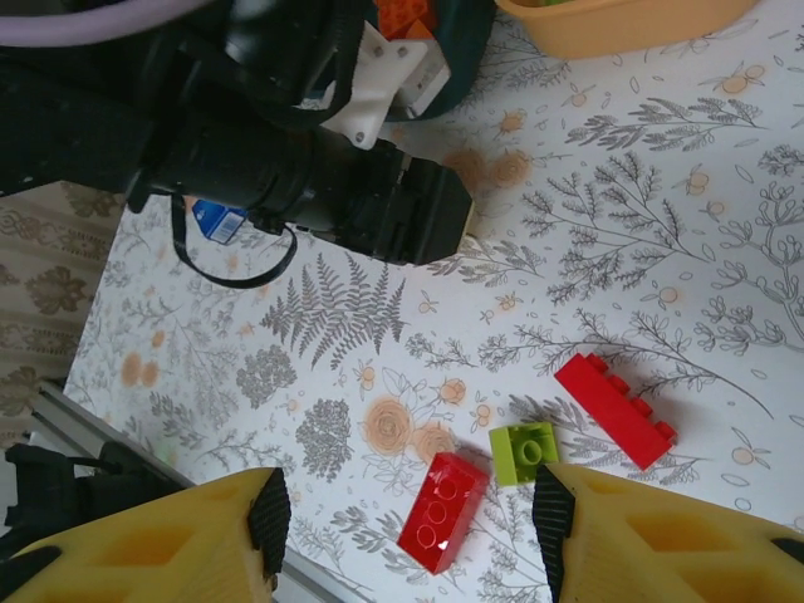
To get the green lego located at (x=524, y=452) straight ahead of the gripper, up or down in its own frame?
Down
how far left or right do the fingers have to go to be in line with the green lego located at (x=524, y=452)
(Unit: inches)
Right: 2.7 in
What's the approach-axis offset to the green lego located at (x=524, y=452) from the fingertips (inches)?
Around 5.8 in
